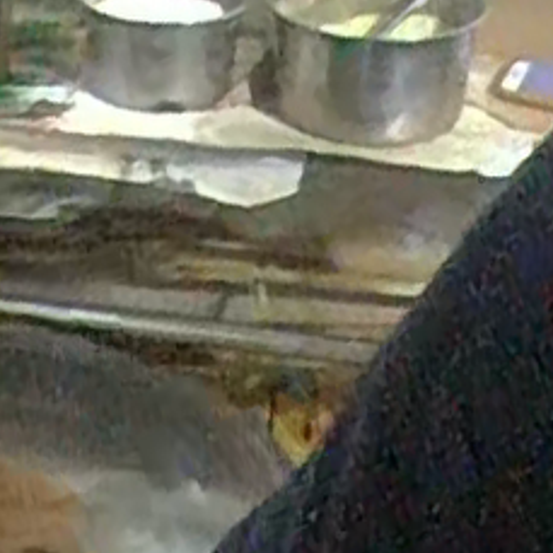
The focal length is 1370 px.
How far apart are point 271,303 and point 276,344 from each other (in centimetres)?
12.0

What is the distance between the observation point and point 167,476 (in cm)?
108.7

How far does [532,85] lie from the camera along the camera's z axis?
1.136 meters

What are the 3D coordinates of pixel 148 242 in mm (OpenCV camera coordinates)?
(-120, -32, 1273)

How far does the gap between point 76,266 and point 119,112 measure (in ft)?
0.904

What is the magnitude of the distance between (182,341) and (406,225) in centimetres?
27.2

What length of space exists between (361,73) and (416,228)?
11.81 inches

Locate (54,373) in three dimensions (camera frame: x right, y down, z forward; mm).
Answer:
(-176, 77, 1076)

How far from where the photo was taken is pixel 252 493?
112.2 centimetres

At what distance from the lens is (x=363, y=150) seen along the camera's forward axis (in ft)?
3.447

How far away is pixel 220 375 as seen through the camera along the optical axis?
116.0 cm

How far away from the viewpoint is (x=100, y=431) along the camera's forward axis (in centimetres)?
107.6

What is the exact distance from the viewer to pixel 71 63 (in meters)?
1.136

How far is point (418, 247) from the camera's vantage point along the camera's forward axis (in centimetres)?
130.2

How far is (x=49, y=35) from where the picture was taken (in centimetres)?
113.8

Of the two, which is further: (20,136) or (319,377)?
(319,377)

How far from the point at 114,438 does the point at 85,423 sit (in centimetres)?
2.7

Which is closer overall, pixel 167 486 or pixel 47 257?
pixel 167 486

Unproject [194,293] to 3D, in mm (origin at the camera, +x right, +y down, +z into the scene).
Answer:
(-79, 16, 1317)

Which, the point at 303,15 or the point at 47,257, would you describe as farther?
the point at 47,257

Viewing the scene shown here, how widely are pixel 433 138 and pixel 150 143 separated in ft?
0.708
